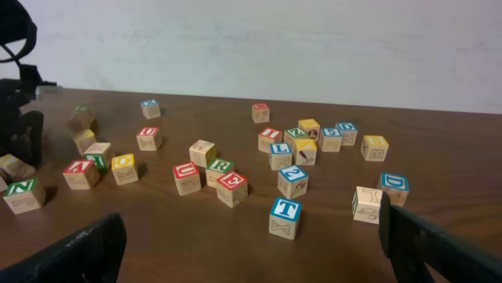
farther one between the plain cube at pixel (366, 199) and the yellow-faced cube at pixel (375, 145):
the yellow-faced cube
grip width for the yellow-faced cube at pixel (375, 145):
3.9cm
